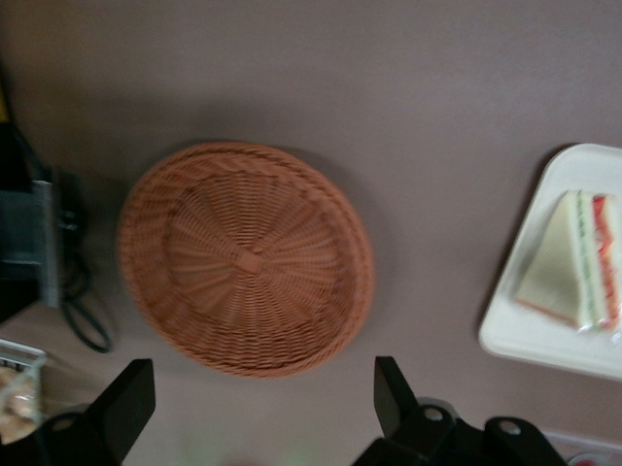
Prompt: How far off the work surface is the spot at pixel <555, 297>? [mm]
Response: about 59 millimeters

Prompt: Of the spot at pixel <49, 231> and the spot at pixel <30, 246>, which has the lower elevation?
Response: the spot at pixel <30, 246>

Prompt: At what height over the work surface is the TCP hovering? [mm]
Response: about 289 millimeters

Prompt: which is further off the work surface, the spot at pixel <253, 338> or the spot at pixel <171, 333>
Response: the spot at pixel <171, 333>

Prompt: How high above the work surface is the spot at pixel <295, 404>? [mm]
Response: about 0 millimeters

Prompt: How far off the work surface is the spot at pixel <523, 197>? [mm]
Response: about 0 millimeters

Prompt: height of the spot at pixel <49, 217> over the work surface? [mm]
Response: about 77 millimeters

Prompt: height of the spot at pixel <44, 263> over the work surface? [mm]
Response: about 83 millimeters

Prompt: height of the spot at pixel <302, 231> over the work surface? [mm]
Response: about 17 millimeters

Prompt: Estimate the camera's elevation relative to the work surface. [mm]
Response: about 417 millimeters

